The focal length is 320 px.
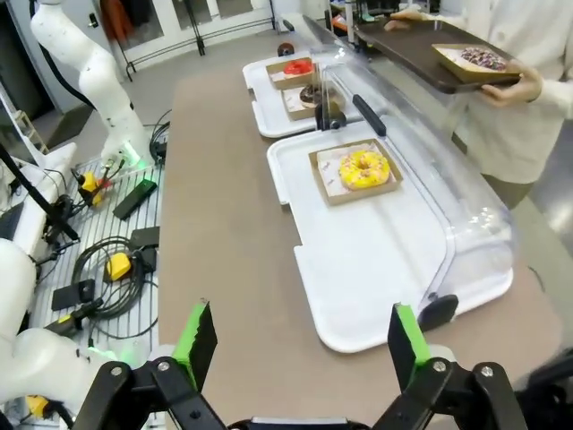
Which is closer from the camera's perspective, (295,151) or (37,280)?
(295,151)

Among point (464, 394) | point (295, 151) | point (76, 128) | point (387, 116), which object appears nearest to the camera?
point (464, 394)

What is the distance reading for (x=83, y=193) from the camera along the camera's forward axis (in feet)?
2.93

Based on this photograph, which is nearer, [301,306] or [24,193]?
[301,306]

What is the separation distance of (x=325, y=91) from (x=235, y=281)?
405mm

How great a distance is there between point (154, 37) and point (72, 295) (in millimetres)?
4068

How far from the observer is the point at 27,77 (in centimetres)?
313.3

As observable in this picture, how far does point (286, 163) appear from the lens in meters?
0.66

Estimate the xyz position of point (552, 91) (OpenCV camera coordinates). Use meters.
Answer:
(0.521, -0.258, 0.444)

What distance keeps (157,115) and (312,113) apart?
2.48m

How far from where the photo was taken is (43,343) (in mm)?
370

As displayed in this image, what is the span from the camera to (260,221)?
0.58m

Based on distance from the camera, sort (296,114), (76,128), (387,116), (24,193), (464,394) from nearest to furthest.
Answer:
1. (464,394)
2. (387,116)
3. (296,114)
4. (24,193)
5. (76,128)

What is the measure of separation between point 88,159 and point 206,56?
196.0cm

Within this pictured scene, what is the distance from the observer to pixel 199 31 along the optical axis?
145.75 inches

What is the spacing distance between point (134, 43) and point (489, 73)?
14.493 feet

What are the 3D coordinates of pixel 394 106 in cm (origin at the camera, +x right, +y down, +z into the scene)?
(15.0, -16.5, 42.1)

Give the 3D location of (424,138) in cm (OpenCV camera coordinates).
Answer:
(17.1, -10.5, 37.0)

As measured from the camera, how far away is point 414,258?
0.47 meters

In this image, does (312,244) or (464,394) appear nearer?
(464,394)

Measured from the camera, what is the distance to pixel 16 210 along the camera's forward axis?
0.91 meters

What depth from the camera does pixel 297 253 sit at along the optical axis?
492mm

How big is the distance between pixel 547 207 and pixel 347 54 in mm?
1615
